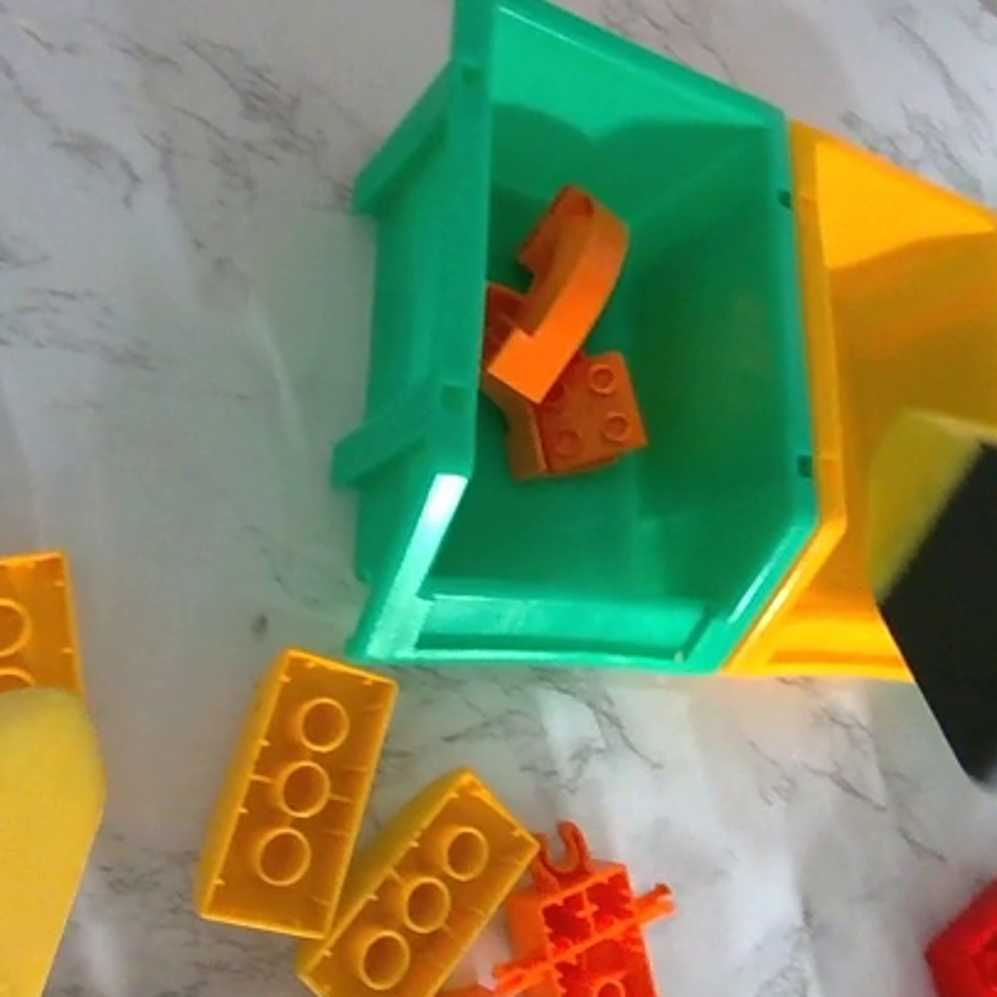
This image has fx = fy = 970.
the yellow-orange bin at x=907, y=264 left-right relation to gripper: right
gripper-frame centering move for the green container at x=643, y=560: 2.0 cm to the right, 12.3 cm down
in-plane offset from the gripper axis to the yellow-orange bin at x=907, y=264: 13.0 cm to the right, 5.7 cm down
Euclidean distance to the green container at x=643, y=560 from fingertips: 23.5 cm
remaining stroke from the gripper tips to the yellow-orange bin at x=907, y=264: 31.1 cm
